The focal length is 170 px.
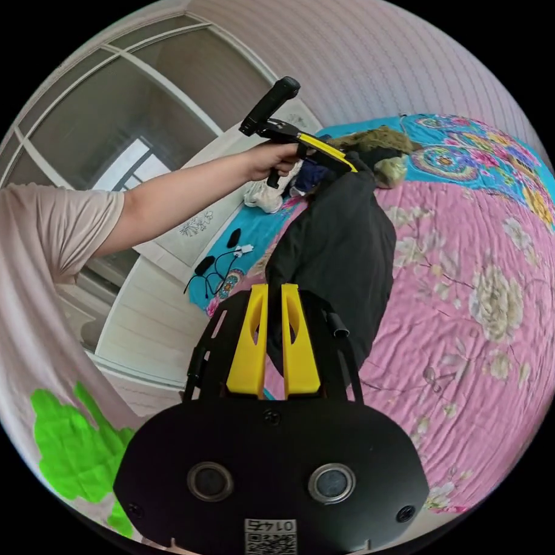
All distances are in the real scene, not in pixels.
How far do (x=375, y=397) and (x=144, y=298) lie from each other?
1.571 metres

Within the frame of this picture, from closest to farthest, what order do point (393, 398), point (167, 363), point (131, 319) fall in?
point (393, 398)
point (131, 319)
point (167, 363)

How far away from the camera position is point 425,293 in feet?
1.168

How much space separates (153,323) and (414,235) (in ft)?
5.997

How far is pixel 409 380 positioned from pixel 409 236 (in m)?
0.431

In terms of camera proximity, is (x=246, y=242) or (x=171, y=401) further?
(x=171, y=401)

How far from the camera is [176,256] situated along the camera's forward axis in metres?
1.067

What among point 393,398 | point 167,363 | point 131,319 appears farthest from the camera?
point 167,363

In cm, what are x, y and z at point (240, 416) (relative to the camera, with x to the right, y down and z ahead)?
(-1.2, 4.4, 4.2)

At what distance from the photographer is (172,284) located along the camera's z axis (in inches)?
49.79

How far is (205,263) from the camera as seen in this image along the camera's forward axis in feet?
3.591

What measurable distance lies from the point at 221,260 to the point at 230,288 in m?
0.275

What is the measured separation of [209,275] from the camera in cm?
101.0

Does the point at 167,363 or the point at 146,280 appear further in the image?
the point at 167,363

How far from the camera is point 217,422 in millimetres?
39

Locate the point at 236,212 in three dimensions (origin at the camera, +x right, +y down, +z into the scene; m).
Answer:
(-0.309, -0.492, 1.217)

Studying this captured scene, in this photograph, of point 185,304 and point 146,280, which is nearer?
point 146,280

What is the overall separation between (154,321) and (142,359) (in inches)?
18.12

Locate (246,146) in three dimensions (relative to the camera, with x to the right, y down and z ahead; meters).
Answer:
(-0.229, -1.014, 1.075)

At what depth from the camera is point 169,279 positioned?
1.234 meters

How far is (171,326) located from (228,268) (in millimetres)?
963

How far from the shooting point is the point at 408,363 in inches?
11.58

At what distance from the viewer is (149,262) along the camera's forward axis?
1084 millimetres
